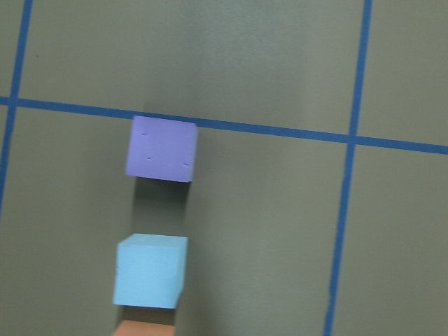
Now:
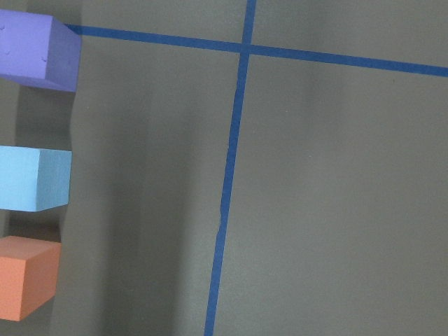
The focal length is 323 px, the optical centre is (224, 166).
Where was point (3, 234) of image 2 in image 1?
[118, 320]
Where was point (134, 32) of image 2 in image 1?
[246, 124]
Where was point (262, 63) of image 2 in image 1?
[366, 153]
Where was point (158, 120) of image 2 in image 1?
[270, 206]
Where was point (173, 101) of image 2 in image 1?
[284, 189]
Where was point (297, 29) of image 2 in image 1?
[398, 121]
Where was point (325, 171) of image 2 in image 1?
[426, 252]
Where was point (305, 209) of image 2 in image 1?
[408, 288]
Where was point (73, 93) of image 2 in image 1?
[189, 182]
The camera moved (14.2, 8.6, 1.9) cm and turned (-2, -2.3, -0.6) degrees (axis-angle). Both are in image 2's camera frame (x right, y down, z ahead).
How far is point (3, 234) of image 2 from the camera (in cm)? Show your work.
Same point in image 1: (118, 320)
Lens distortion: small
With the camera's turn undone = (118, 320) rotated by (2, 2.3, 0.6) degrees = (132, 304)
Shift in x = 132 - 3 = 129 px
Pixels from centre = 132 - 224 = -92 px
Depth = (focal length · move right - pixels from centre · move ahead) / shift = (323 · 14.2 - (-92) · 1.9) / 129 = (4586.6 - (-174.8)) / 129 = 4761.4 / 129 = 36.9 cm
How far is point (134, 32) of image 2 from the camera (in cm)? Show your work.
Same point in image 1: (246, 124)
Lens distortion: small
With the camera's turn undone = (246, 124) rotated by (2, 2.3, 0.6) degrees = (260, 113)
Shift in x = 260 - 134 = 126 px
Pixels from centre = 260 - 224 = 36 px
Depth = (focal length · move right - pixels from centre · move ahead) / shift = (323 · 14.2 - 36 · 1.9) / 126 = (4586.6 - 68.4) / 126 = 4518.2 / 126 = 35.9 cm
